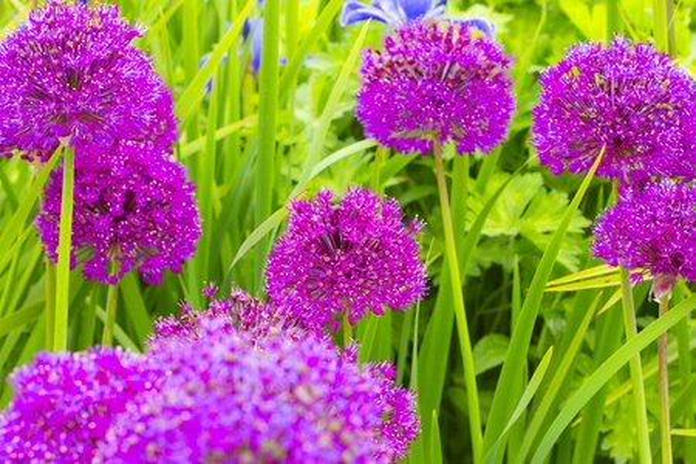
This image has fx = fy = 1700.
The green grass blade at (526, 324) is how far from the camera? 95.1 cm from the camera.
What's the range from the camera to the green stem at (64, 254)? 84.7 cm or so.
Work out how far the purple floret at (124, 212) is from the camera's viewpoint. Maybe 95.7 cm.
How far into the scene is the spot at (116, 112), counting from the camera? Roughly 88.1 cm from the viewpoint.
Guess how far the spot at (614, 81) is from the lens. Its depth is about 91.3 cm.
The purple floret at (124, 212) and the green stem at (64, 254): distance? Just about 11.4 cm.
